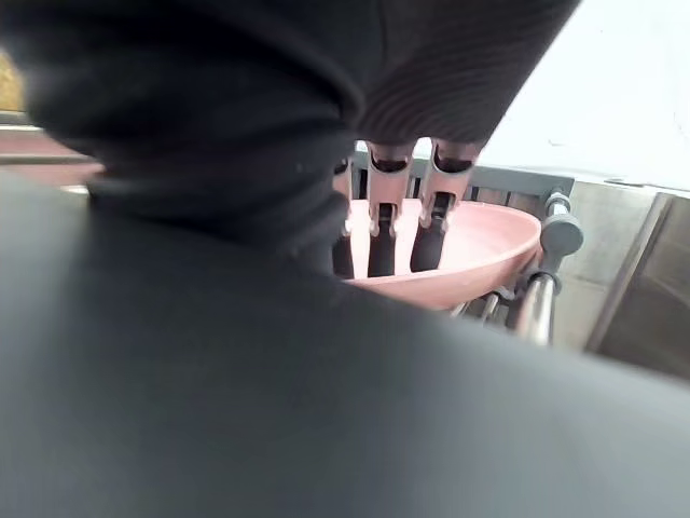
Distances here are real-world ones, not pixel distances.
Distance, pixel (181, 390) to pixel (93, 188)? No need to be exact.
Answer:
4cm
In three-dimensional space, how far apart are pixel (305, 243) and pixel (495, 272)? No need to be exact.
Answer:
8cm
If I drew a straight line from pixel (133, 466) to pixel (321, 159), how long would it be? No need to be exact.
Answer:
6cm
What's the camera's distance to pixel (305, 243)? No need to be exact.
Answer:
7cm
